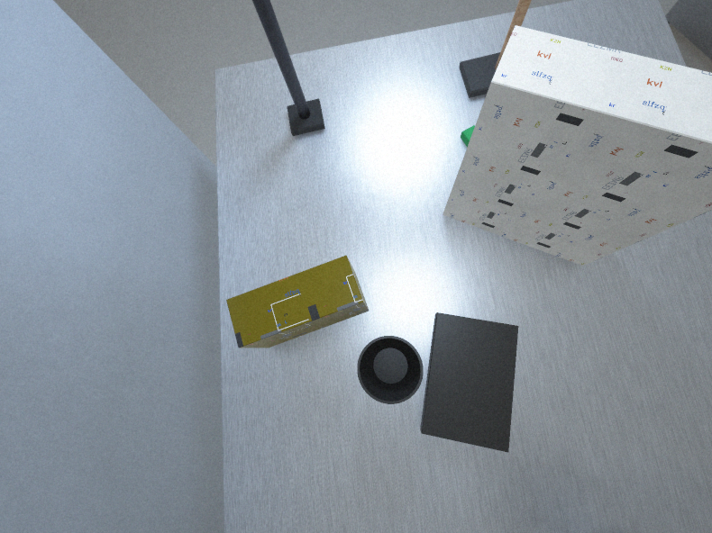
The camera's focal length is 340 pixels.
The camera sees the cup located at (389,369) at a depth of 47.6cm.
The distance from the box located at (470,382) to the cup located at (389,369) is 10.6cm.
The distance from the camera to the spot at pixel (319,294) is 41.1cm.
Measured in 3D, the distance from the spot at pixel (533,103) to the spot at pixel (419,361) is 27.6cm.
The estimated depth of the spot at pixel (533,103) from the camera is 26.3cm.
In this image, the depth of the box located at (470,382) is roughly 44.3cm.
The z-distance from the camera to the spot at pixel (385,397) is 40.2cm.
